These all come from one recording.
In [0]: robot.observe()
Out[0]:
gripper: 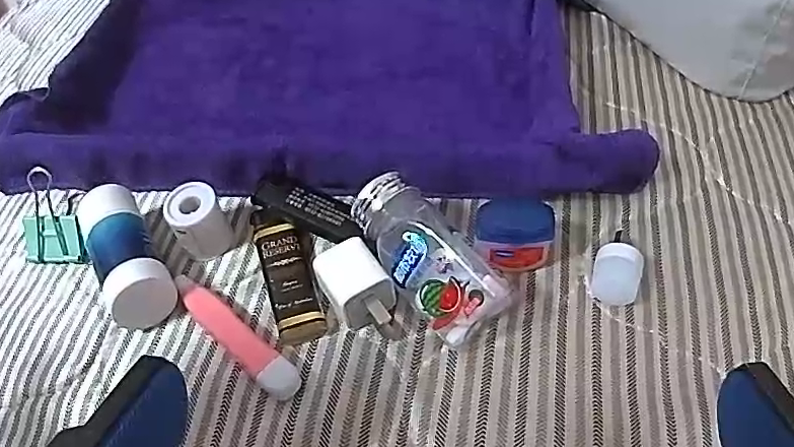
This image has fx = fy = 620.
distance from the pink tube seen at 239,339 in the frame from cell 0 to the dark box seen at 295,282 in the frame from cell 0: 3.9 cm
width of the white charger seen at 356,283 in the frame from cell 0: 2.8 cm
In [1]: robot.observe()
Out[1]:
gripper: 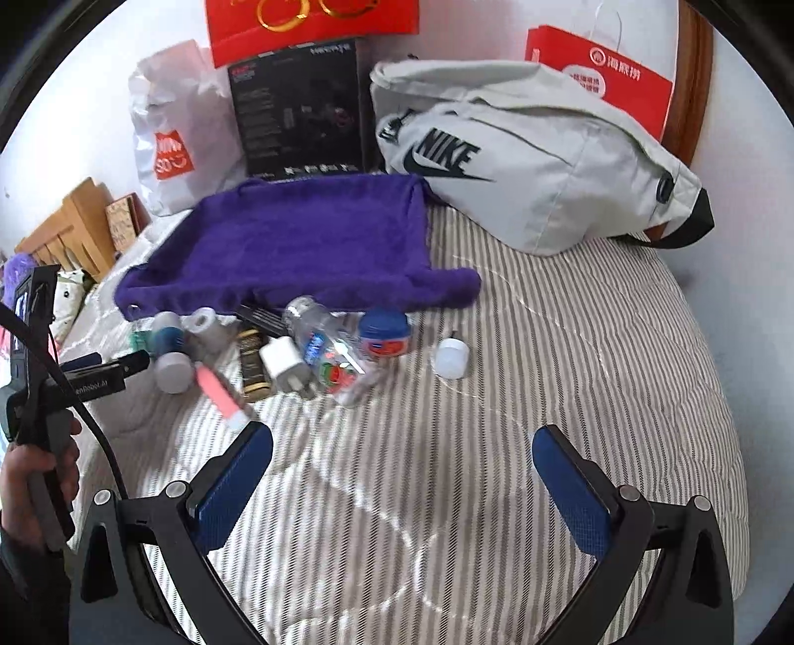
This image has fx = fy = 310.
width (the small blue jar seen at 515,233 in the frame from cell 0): 3.7 cm
